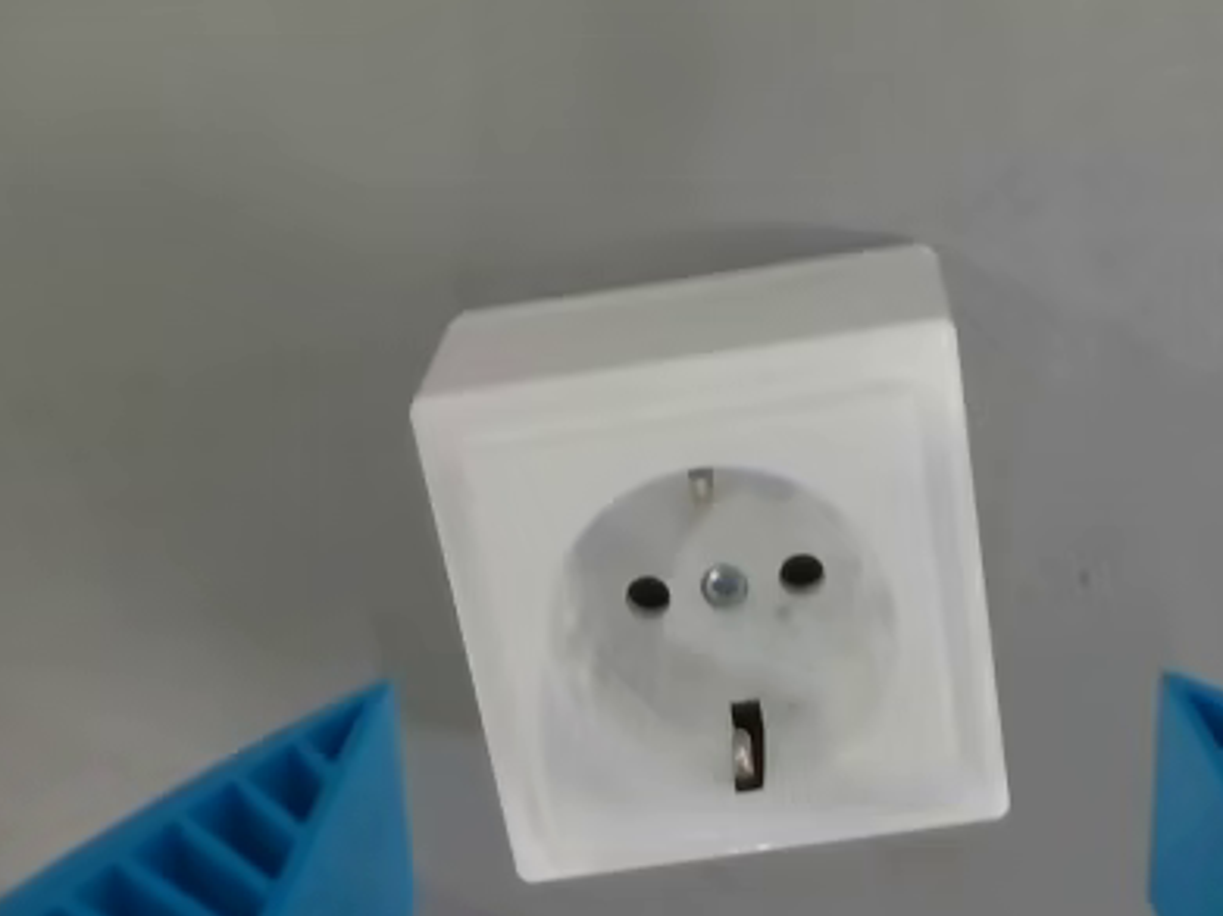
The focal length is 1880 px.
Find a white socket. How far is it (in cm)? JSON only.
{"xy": [705, 483], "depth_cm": 22.2}
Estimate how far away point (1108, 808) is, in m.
0.280
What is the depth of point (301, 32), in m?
0.237
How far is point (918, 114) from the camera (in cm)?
24.1
